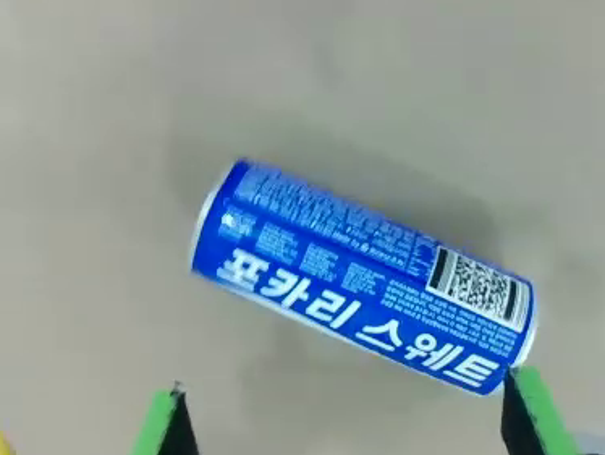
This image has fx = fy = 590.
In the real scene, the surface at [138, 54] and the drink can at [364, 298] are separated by 15.5 centimeters, point to point.
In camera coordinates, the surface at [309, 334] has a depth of 26.3 centimeters.
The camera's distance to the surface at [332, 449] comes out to 26.8 centimeters.
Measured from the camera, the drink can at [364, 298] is 20.0 centimeters away.
